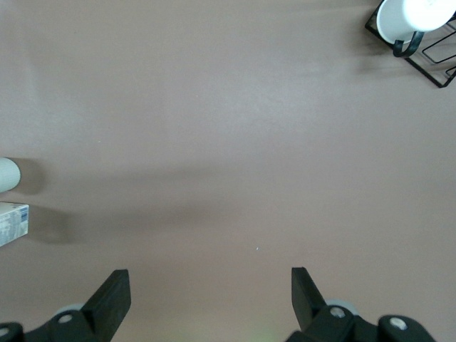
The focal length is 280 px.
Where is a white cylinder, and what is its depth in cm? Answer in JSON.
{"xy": [10, 172], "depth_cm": 59.0}
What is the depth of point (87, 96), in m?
0.599
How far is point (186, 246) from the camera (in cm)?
65.5
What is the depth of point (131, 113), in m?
0.606
